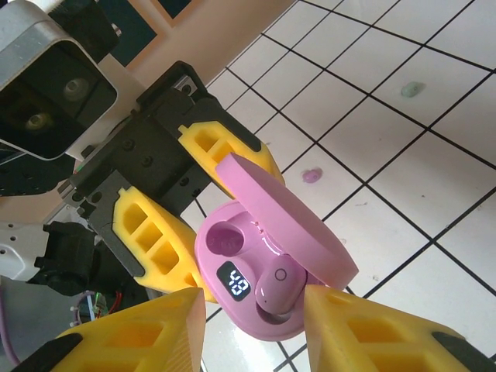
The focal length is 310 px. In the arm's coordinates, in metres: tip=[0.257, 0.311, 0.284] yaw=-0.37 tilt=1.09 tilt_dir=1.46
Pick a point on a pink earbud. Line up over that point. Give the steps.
Pink earbud: at (281, 283)
Where the gripper would land: (275, 311)
Offset right in the picture ≈ 0.003 m
Offset up in the picture ≈ 0.008 m
Picture right, in the arm's axes = (cos(yaw), sin(yaw)) = (cos(-0.37), sin(-0.37)) = (0.932, -0.362)
Picture up, in the arm's axes = (-sin(yaw), cos(yaw)) = (0.362, 0.932)
Move = offset right · picture right + offset up · picture up = 0.003 · (0.932, -0.362) + 0.008 · (0.362, 0.932) = (0.006, 0.006) m
New position = tip + move = (0.257, 0.311) + (0.006, 0.006) = (0.263, 0.317) m
Distance to move = √(0.006² + 0.006²) = 0.008 m
Lined up before moving (within 0.02 m)? 0.008 < 0.02, so yes
